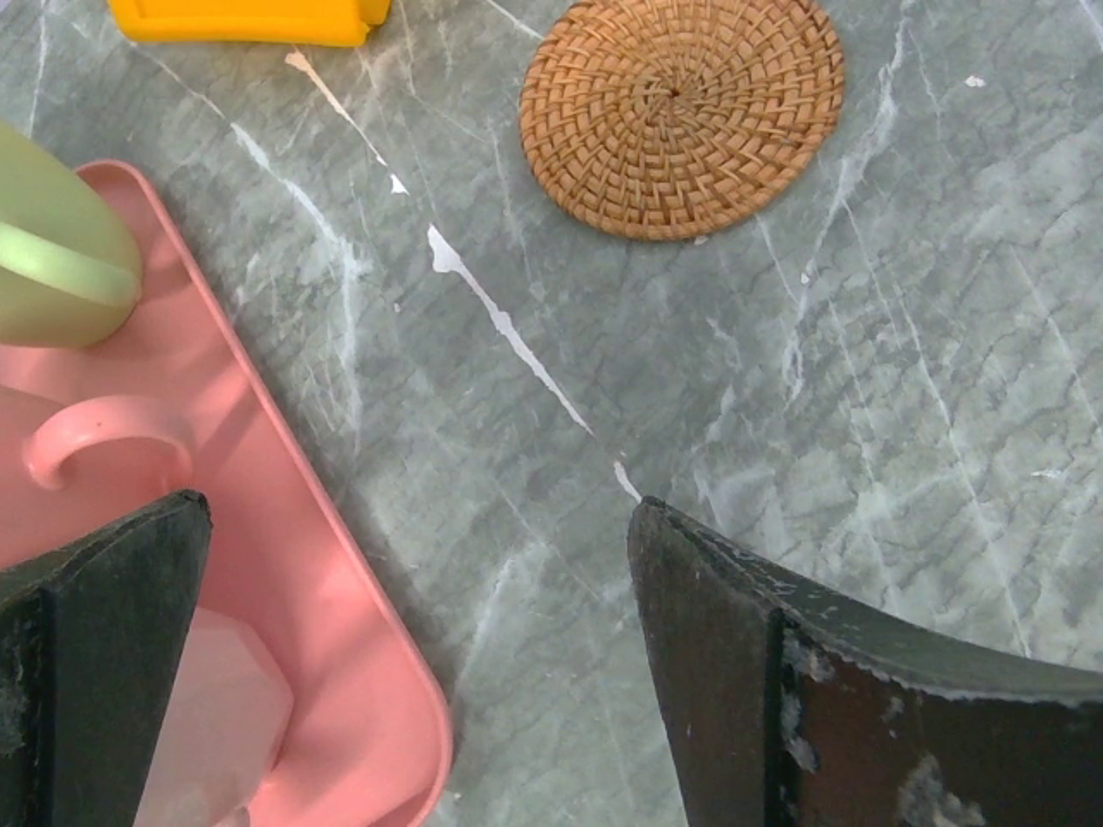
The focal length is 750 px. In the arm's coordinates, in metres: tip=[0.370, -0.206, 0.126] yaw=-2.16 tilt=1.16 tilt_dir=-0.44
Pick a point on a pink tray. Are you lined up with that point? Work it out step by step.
Pink tray: at (321, 571)
Spot straight below the gripper: (530, 546)
Error right in the image ≈ -0.076 m
Error up in the image ≈ -0.007 m
Image right, in the arm's axes = (cos(yaw), sin(yaw)) = (cos(-2.16), sin(-2.16)) = (-0.556, -0.831)
Image up, in the arm's axes = (-sin(yaw), cos(yaw)) = (0.831, -0.556)
Move = error right × image right + error up × image up = -0.076 × (-0.556, -0.831) + (-0.007) × (0.831, -0.556) = (0.036, 0.067) m
New position = tip + move = (0.370, -0.206) + (0.036, 0.067) = (0.406, -0.139) m
Distance to move = √(0.036² + 0.067²) = 0.076 m
Lined up (within 0.02 m)? 0.076 ≥ 0.02, so no
